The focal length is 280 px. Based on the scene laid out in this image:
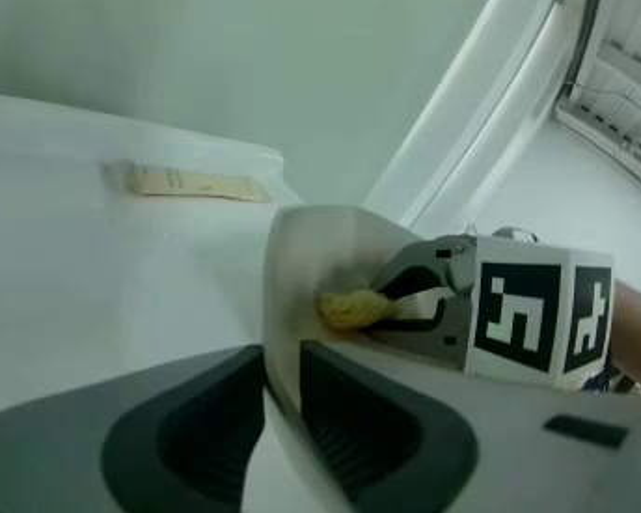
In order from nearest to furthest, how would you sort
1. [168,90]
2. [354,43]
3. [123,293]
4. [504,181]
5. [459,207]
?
[123,293] < [168,90] < [354,43] < [459,207] < [504,181]

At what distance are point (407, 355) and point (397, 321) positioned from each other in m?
0.031

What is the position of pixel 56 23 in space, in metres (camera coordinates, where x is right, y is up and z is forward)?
(-0.315, 0.269, 0.176)

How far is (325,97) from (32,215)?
62.6cm

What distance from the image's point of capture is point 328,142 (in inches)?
29.53

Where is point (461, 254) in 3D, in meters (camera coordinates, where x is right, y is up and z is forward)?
(0.096, -0.001, 0.187)

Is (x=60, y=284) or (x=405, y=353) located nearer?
(x=60, y=284)

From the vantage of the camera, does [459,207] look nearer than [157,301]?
No

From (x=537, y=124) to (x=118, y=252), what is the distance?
3172 mm

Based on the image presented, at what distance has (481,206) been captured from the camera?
96.81 inches

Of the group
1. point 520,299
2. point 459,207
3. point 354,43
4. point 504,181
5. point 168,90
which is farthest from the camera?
point 504,181

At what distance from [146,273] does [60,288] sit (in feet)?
0.227

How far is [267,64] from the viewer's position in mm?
439

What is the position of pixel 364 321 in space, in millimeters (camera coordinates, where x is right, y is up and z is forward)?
(40, -60, 262)

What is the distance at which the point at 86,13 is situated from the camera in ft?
0.634

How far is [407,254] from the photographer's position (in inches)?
9.83

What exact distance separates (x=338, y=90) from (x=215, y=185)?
0.470 meters

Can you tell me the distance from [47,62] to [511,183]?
320.3 centimetres

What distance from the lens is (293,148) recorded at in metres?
0.668

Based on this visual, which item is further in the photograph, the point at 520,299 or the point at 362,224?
the point at 362,224

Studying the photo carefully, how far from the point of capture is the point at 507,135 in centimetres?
166.8

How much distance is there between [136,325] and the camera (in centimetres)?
18.4

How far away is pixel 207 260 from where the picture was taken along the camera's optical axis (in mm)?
260
